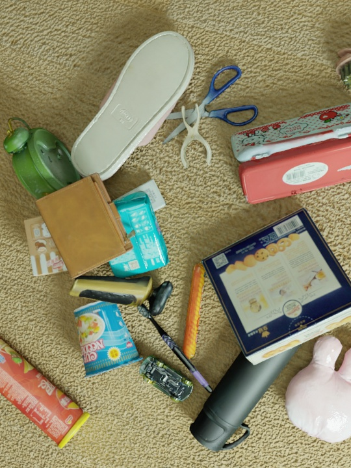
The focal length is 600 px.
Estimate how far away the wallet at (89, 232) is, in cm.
89.5
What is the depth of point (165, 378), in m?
0.952
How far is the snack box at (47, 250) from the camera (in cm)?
96.6
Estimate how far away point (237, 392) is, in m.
0.902
